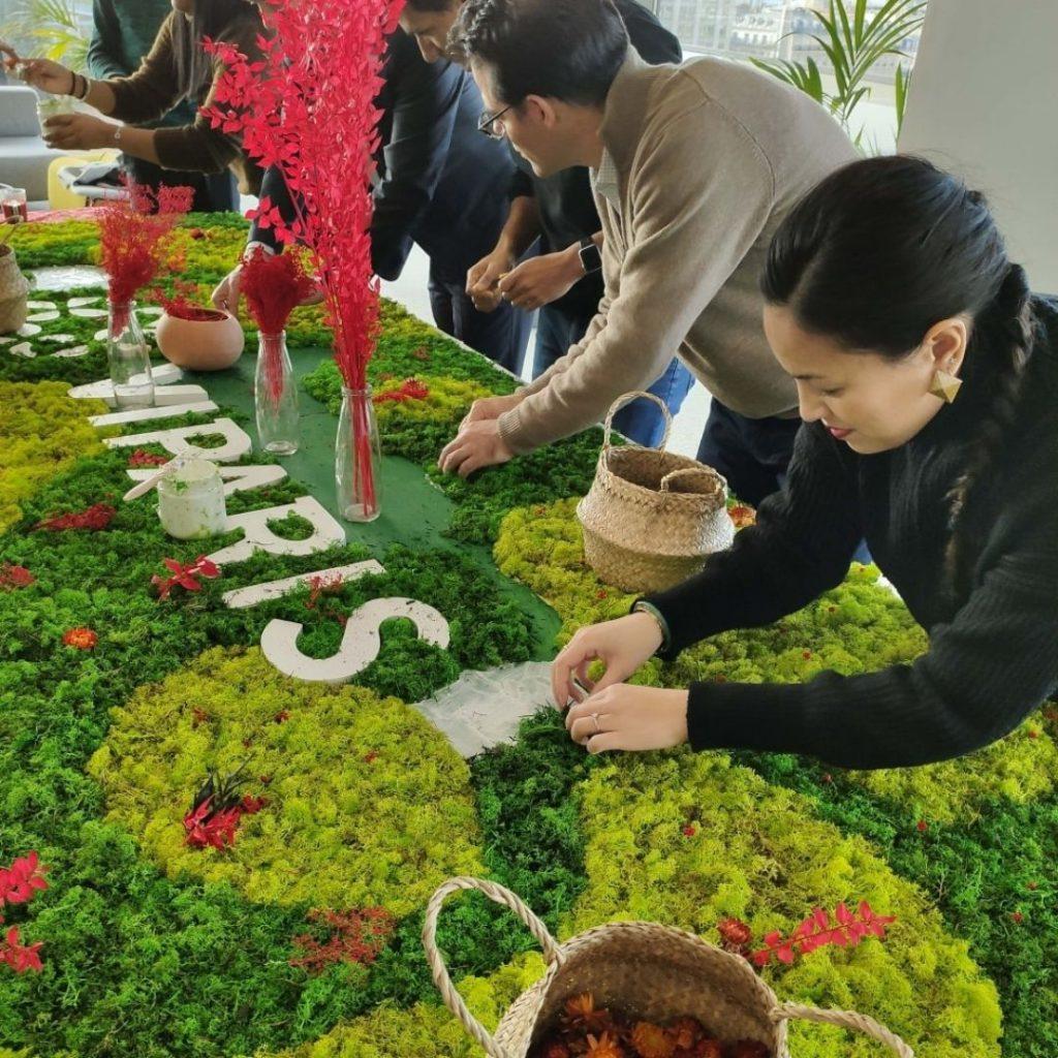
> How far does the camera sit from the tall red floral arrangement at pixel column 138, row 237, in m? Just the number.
2.6
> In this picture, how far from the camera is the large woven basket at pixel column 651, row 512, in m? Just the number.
2.1
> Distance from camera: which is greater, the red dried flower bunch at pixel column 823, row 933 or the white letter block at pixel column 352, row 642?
white letter block
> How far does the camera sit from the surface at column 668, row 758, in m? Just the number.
1.9
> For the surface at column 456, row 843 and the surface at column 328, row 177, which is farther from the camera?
surface at column 328, row 177
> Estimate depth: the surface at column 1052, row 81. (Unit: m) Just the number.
3.4
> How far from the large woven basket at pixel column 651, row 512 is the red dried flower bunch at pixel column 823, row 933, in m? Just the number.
0.7
